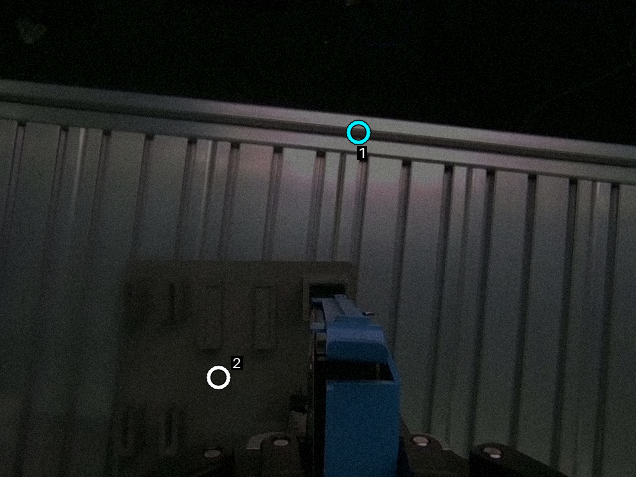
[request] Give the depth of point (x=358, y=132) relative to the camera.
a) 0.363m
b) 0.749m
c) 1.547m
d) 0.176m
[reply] a
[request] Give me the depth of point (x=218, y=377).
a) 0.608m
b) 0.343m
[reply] b
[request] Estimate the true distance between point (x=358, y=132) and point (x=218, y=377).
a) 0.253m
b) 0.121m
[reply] a
